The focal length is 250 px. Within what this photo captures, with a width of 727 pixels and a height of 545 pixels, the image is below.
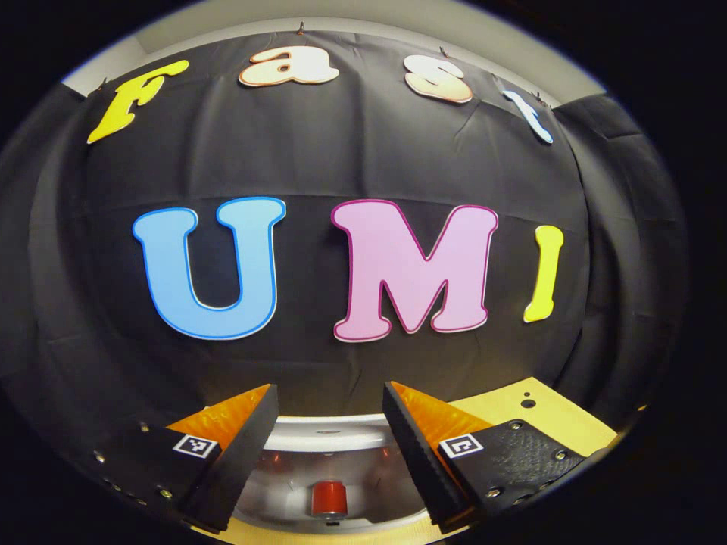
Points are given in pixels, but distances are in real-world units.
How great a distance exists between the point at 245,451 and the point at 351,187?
17.75 inches

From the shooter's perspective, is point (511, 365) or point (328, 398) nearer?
point (328, 398)

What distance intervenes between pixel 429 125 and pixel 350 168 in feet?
0.768

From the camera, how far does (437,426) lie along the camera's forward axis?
86 millimetres

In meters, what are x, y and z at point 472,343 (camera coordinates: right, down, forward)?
(0.279, 0.196, 0.540)

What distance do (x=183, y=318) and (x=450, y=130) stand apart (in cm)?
76.7

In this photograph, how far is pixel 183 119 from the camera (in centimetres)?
32.0

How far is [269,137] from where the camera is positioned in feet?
1.242

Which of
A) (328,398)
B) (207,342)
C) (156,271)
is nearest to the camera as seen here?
(156,271)

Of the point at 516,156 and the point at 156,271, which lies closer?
the point at 156,271

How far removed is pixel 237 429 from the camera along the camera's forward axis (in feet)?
0.248

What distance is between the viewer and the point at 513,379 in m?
0.620

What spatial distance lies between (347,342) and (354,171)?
0.390m

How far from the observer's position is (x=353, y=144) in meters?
0.413

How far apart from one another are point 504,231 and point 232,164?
0.610 meters

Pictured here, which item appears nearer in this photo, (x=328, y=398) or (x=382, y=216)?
(x=382, y=216)

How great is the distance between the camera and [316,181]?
41.4 cm

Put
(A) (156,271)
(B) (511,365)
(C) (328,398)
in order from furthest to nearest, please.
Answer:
(B) (511,365), (C) (328,398), (A) (156,271)

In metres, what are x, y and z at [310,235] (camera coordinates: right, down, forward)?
(-0.097, -0.079, 0.433)

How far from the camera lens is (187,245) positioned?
38.1cm

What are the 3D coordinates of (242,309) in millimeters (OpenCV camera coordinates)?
(-234, 82, 425)

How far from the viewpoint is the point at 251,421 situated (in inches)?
3.40

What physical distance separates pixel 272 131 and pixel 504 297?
26.36 inches
